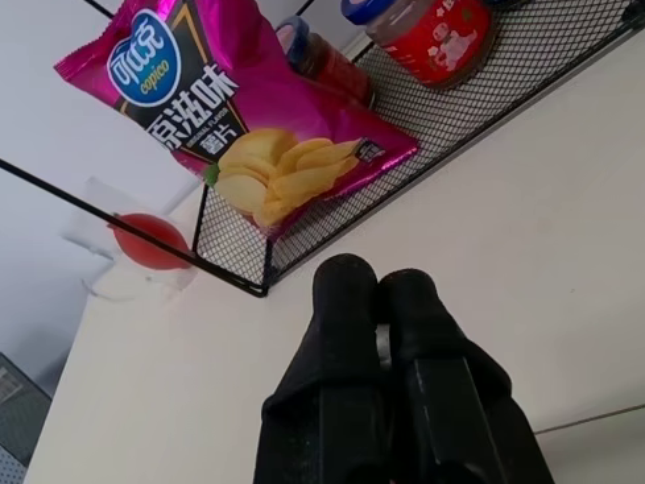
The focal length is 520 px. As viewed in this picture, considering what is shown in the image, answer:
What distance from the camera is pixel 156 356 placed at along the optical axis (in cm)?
49.9

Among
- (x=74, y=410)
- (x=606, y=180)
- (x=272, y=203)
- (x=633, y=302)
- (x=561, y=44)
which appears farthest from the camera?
(x=74, y=410)

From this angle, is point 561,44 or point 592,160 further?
point 561,44

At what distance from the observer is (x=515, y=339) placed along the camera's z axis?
0.217 metres

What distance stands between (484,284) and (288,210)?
154 millimetres

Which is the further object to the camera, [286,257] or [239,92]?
[286,257]

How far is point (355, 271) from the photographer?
93 mm

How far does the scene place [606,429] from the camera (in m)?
0.174

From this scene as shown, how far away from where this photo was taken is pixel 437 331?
7.6 cm

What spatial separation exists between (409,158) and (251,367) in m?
0.178

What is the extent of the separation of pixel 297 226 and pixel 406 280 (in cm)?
30.9

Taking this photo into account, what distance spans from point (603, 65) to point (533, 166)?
0.058 metres

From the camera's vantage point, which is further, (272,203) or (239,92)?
(272,203)

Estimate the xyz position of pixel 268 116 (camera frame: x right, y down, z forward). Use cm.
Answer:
(-3.1, -7.2, 29.9)

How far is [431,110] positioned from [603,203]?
14.9cm

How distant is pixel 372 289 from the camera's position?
0.301 ft

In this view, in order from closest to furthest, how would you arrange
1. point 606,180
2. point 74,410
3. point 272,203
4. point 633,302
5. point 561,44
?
point 633,302 < point 606,180 < point 561,44 < point 272,203 < point 74,410

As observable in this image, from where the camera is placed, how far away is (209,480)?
33.6 cm

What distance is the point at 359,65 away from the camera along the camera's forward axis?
437mm

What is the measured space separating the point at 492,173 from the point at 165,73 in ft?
0.617

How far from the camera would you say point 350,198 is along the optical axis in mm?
357

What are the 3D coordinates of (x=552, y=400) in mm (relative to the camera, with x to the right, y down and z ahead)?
(86, 59, 193)

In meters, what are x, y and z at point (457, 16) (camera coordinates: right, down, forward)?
(0.076, -0.128, 0.297)
